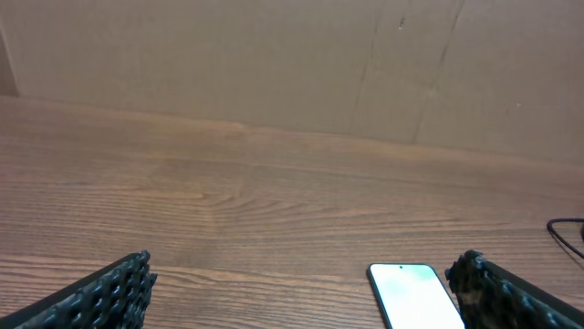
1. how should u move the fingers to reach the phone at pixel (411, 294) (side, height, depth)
right: 11.8 cm, down: 17.1 cm, forward: 13.6 cm
